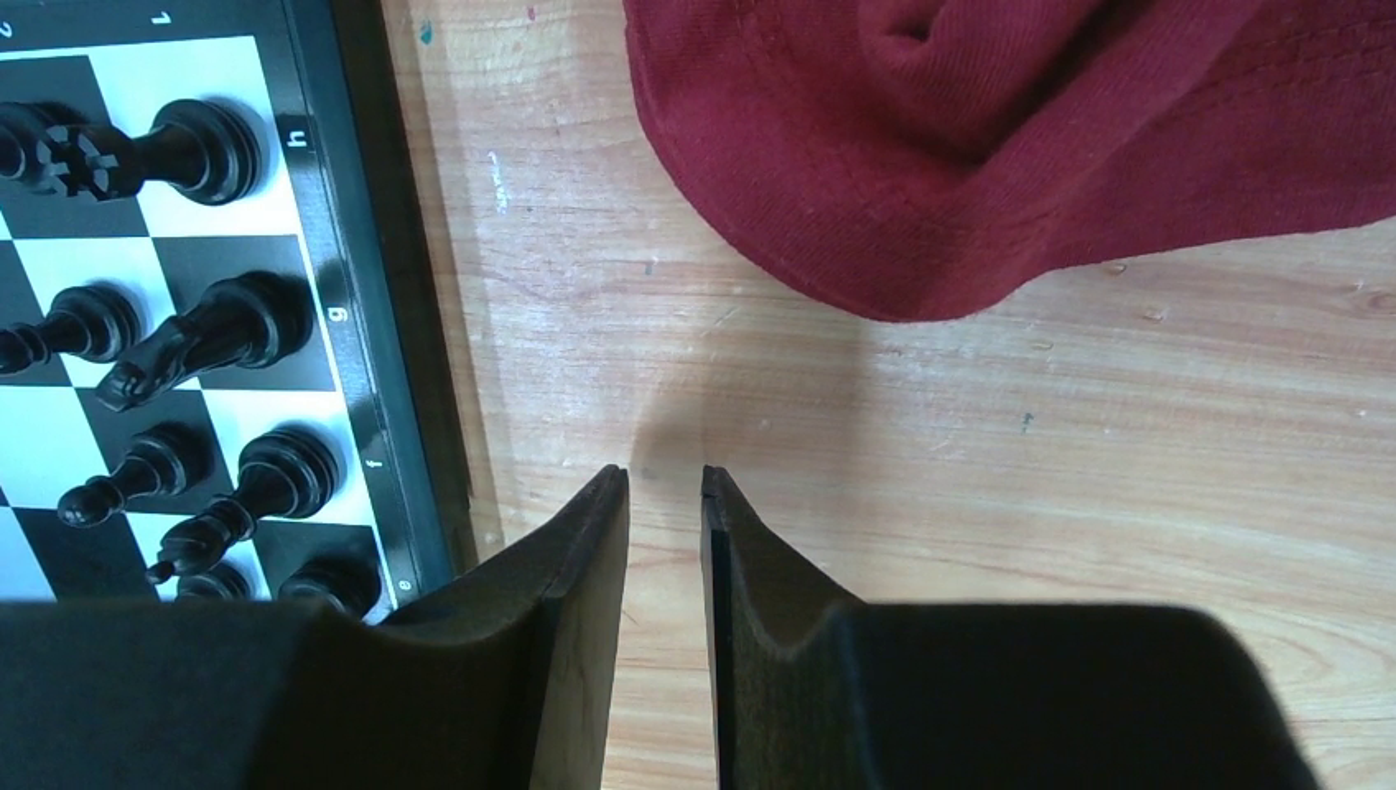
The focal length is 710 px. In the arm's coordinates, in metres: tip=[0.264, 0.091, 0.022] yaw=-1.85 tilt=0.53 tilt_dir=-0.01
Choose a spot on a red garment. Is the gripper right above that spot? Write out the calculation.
Red garment: pixel (927, 148)
Spot straight below the gripper: (669, 468)
Gap right in the image: about 0.042 m
Gap up in the image: about 0.068 m
Image right, in the arm's axes = (cos(yaw), sin(yaw)) = (cos(-1.85), sin(-1.85)) = (-0.276, -0.961)
Image up, in the arm's axes = (-sin(yaw), cos(yaw)) = (0.961, -0.276)
Move = gap right * image right + gap up * image up = 0.042 * (-0.276, -0.961) + 0.068 * (0.961, -0.276) = (0.054, -0.059) m
New position = tip + move = (0.264, 0.091) + (0.054, -0.059) = (0.318, 0.032) m
Distance to move = sqrt(0.054^2 + (-0.059)^2) = 0.080 m
Lined up (within 0.02 m)? 0.080 >= 0.02, so no
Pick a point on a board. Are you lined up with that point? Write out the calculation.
Board: pixel (104, 58)
Spot straight below the gripper: (669, 468)
Gap right in the image: about -0.095 m
Gap up in the image: about 0.082 m
Image right, in the arm's axes = (cos(yaw), sin(yaw)) = (cos(-1.85), sin(-1.85)) = (-0.276, -0.961)
Image up, in the arm's axes = (-sin(yaw), cos(yaw)) = (0.961, -0.276)
Move = gap right * image right + gap up * image up = -0.095 * (-0.276, -0.961) + 0.082 * (0.961, -0.276) = (0.105, 0.069) m
New position = tip + move = (0.264, 0.091) + (0.105, 0.069) = (0.369, 0.160) m
Distance to move = sqrt(0.105^2 + 0.069^2) = 0.126 m
Lined up (within 0.02 m)? 0.126 >= 0.02, so no
